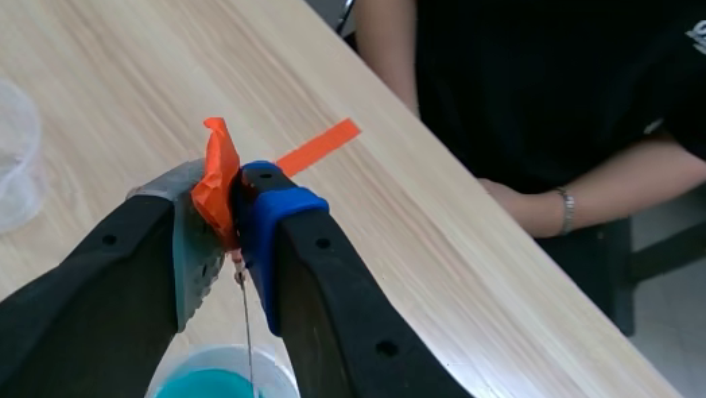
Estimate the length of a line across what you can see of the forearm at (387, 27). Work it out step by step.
True size ≈ 7.4 cm
Edges: (357, 28), (415, 27)
Size in pixels = √((415 − 357)² + (28 − 27)²) = 58 px
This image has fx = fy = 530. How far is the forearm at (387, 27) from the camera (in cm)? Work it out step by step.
Distance = focal length × true size ÷ size in pixels = 530 × 7.4 ÷ 58 = 67.6 cm
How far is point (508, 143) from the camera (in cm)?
64.9
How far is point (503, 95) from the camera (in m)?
0.629
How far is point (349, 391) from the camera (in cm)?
6.2
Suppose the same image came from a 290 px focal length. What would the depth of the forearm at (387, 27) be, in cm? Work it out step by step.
Distance = focal length × true size ÷ size in pixels = 290 × 7.4 ÷ 58 = 37.0 cm
